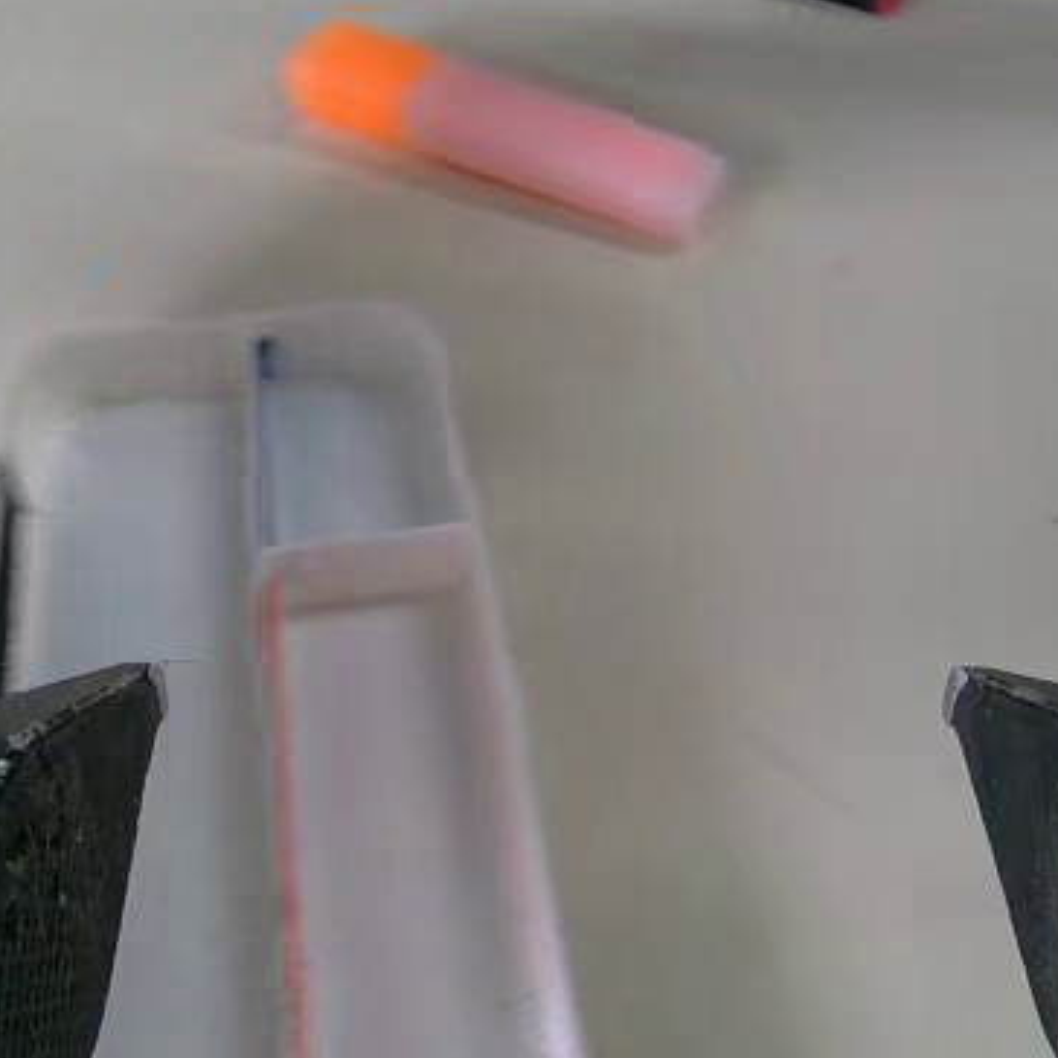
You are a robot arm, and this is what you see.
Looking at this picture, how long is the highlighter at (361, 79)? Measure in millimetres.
111 millimetres
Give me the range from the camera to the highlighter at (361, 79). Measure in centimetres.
27.9 centimetres
